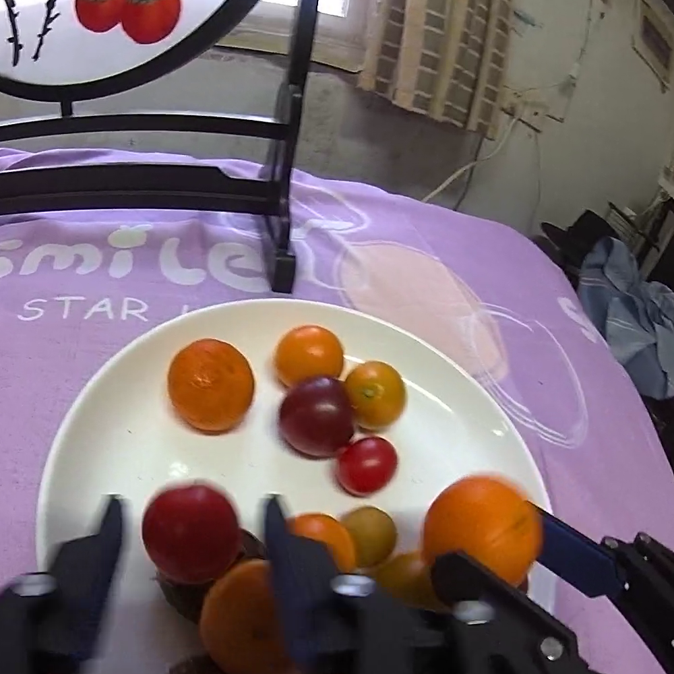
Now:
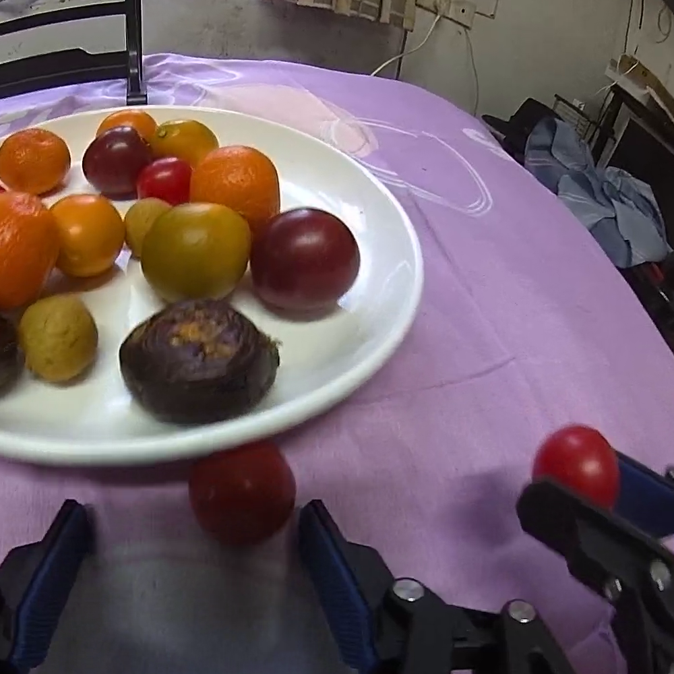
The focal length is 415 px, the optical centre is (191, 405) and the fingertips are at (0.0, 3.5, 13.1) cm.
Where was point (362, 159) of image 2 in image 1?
[502, 387]
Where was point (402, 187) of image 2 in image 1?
[531, 430]
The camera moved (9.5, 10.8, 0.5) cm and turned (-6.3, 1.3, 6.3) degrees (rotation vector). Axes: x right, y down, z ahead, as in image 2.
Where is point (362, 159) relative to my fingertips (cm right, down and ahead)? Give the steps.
Match in image 1: (502, 387)
Lens distortion: too large to triangulate
Depth ≈ 24.0 cm
Right of the camera ≈ 12.2 cm
Down from the camera ≈ -17.6 cm
From the fingertips = (right, down, depth) − fingertips = (12.2, -17.6, 24.0) − (0.0, 3.5, 13.1) = (12.2, -21.1, 10.9) cm
Between the fingers? no
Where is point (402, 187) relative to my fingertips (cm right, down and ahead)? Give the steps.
Match in image 1: (531, 430)
Lens distortion: too large to triangulate
Depth ≈ 22.1 cm
Right of the camera ≈ 13.9 cm
Down from the camera ≈ -14.4 cm
From the fingertips = (right, down, depth) − fingertips = (13.9, -14.4, 22.1) − (0.0, 3.5, 13.1) = (13.9, -17.9, 9.0) cm
Between the fingers? no
